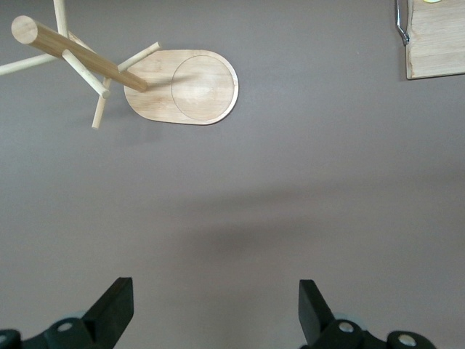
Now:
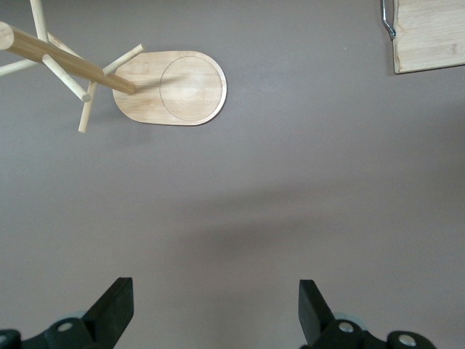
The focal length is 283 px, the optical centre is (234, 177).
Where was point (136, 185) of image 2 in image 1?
[144, 183]
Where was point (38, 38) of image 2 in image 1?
[59, 33]
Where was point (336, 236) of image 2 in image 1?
[343, 240]
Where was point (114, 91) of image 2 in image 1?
[126, 88]
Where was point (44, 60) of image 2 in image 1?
[64, 55]
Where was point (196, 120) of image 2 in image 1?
[207, 119]
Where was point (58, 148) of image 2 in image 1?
[67, 143]
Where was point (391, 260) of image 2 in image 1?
[396, 265]
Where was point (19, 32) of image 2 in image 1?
[42, 27]
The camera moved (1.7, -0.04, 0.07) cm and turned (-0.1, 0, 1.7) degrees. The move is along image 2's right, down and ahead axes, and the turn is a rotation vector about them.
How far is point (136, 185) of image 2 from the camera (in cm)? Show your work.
Match in image 1: (144, 183)
Lens distortion: small
Corrected for the turn = (144, 183) rotated by (0.1, 0, -1.7) degrees = (144, 185)
Parallax in x = 144 - 136 = 8 px, too small to triangulate
Estimated depth ≈ 57.2 cm
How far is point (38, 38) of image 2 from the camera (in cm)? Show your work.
Match in image 1: (59, 33)
Lens distortion: small
Corrected for the turn = (59, 33) rotated by (0.1, 0, -1.7) degrees = (55, 38)
Parallax in x = 55 - 38 = 17 px
Pixels from centre = 55 - 234 = -179 px
Depth = (focal length × move right - pixels from centre × move ahead) / parallax = (283 × 1.7 - (-179) × 0.07) / 17 = (481.1 - (-12.53)) / 17 = 493.63 / 17 = 29.0 cm
